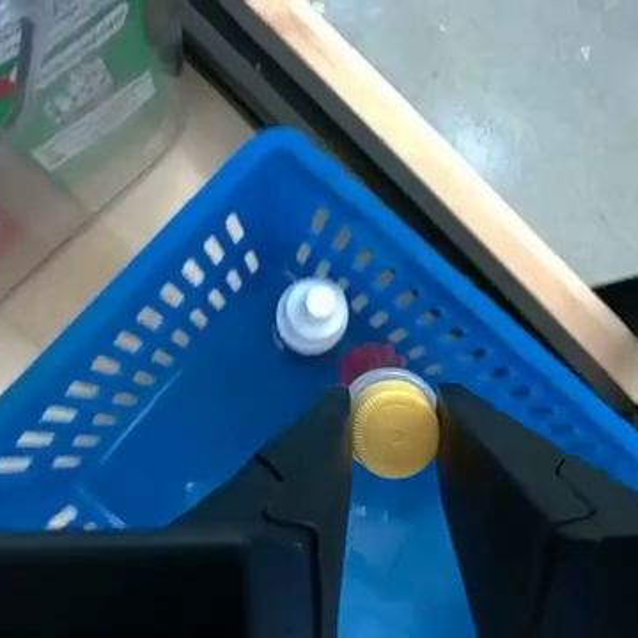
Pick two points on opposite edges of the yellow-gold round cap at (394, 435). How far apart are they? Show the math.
True size ~ 1.7 cm
Endpoints: (394, 378), (394, 477)
Apparent size = 477 - 378 = 99 px
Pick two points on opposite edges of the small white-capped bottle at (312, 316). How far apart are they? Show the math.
True size ~ 2.0 cm
Endpoints: (275, 316), (348, 316)
Apparent size = 348 - 275 = 73 px
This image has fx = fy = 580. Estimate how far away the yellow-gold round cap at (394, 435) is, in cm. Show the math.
Distance from the camera = focal length * true size / apparent size = 580 * 1.7 / 99 = 10.0 cm
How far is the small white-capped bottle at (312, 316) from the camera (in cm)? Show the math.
Distance from the camera = focal length * true size / apparent size = 580 * 2.0 / 73 = 15.9 cm
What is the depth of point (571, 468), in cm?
7.1
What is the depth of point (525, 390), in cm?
13.7
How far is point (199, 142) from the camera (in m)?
0.18
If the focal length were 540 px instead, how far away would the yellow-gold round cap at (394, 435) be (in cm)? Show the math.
Distance from the camera = focal length * true size / apparent size = 540 * 1.7 / 99 = 9.3 cm
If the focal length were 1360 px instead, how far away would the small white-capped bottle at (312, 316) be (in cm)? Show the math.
Distance from the camera = focal length * true size / apparent size = 1360 * 2.0 / 73 = 37.3 cm
